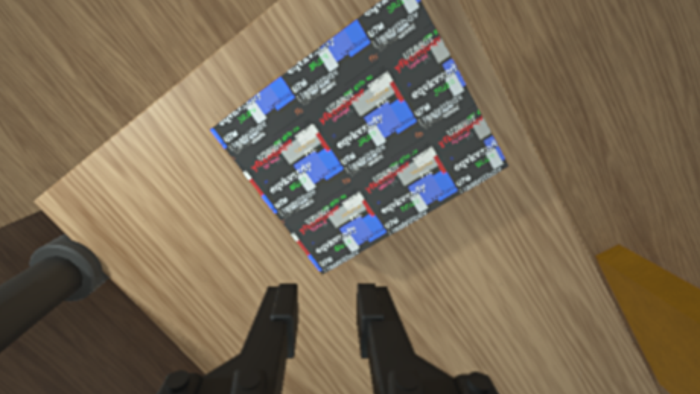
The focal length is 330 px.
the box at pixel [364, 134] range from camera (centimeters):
33.3
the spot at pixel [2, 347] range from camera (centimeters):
33.7
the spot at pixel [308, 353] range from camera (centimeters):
50.4
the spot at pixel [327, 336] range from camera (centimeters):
49.3
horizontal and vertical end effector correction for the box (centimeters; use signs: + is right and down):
3.8, -2.1
